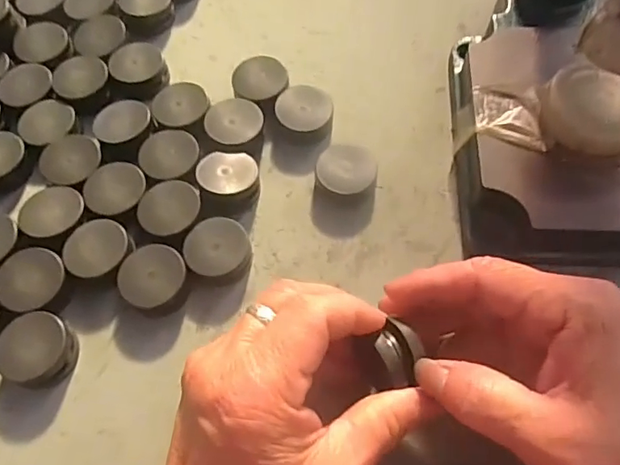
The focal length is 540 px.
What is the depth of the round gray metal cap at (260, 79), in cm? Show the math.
Endpoints: (231, 79), (288, 79)
True span: about 3.5 cm
Span in pixels = 288 - 231 = 57 px
Distance = focal length * true span / span in pixels = 540 * 3.5 / 57 = 33.2 cm
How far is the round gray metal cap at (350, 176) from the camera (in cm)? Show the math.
Endpoints: (314, 173), (377, 173)
True span: about 3.4 cm
Span in pixels = 377 - 314 = 63 px
Distance = focal length * true span / span in pixels = 540 * 3.4 / 63 = 29.1 cm
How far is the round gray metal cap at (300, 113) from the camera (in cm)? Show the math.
Endpoints: (274, 112), (333, 112)
True span: about 3.4 cm
Span in pixels = 333 - 274 = 59 px
Distance = focal length * true span / span in pixels = 540 * 3.4 / 59 = 31.1 cm
